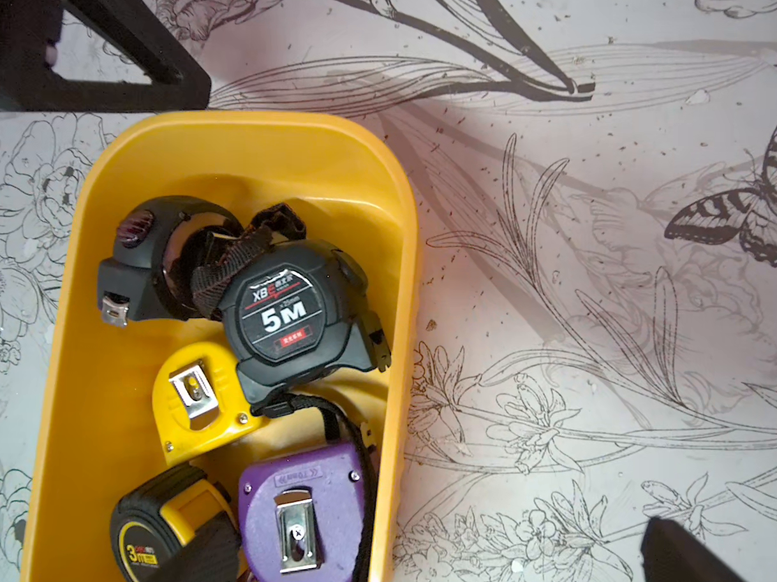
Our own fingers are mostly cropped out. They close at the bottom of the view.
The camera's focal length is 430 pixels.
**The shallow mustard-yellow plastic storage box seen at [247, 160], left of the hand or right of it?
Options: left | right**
left

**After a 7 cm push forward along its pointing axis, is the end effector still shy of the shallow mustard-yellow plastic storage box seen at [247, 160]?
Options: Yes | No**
Yes

